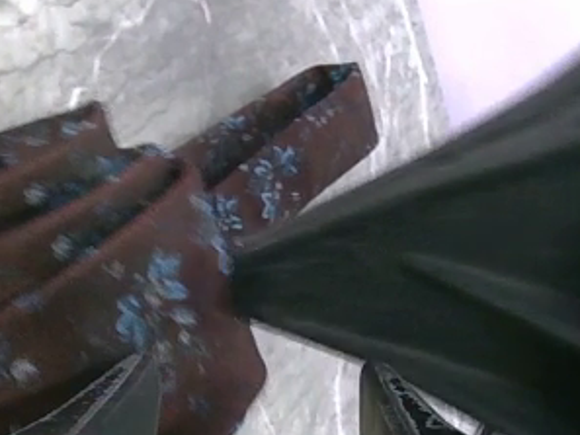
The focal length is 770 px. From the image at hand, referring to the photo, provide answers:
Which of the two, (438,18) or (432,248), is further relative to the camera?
(438,18)

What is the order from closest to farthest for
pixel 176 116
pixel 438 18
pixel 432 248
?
pixel 432 248 < pixel 176 116 < pixel 438 18

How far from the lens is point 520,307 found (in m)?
0.13

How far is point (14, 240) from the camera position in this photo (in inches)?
5.49

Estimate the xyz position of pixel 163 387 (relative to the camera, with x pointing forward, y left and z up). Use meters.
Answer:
(0.143, 0.024, -0.032)

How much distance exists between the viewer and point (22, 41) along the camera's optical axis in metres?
0.21

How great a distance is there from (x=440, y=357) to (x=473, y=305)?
13 millimetres

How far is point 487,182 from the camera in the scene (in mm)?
129

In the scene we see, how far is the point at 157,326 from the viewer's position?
0.463 ft

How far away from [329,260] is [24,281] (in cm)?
5.6

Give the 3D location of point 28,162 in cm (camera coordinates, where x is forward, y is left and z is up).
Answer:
(15.4, 5.2, 1.1)

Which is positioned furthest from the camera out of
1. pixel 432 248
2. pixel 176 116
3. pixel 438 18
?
pixel 438 18

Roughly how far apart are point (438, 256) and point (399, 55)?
34.7 centimetres

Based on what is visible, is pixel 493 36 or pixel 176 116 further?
pixel 493 36

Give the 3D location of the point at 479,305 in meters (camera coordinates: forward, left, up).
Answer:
(0.137, -0.034, -0.016)

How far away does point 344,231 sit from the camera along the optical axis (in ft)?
0.45

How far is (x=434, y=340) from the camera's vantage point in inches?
5.64

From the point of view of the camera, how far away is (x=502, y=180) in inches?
5.03

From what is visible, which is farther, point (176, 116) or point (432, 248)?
point (176, 116)

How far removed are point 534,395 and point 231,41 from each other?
203 mm

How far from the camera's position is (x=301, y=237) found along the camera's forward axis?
5.56 inches

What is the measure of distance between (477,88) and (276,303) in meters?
0.46

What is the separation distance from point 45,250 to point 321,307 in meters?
0.05
